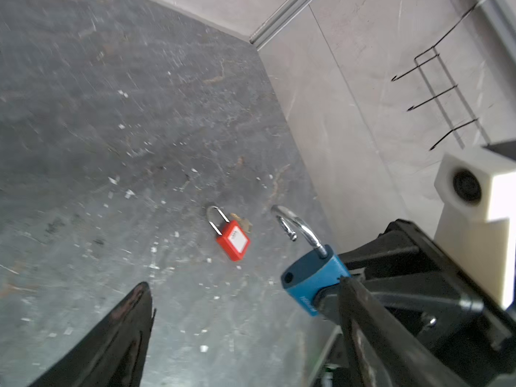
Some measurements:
Prompt: Should the photographer's focus distance for the red padlock at (232, 239) be set nearer or farther compared with that for the blue padlock at (316, 271)?
Response: farther

Prompt: The arm must reach the blue padlock at (316, 271), starting from the red padlock at (232, 239); which direction across the image is that, right or left?
Response: right

Prompt: Which side of the blue padlock at (316, 271) would I tap, left or right as seen in the image, to move it closer to the red padlock at (232, 239)?
Response: right

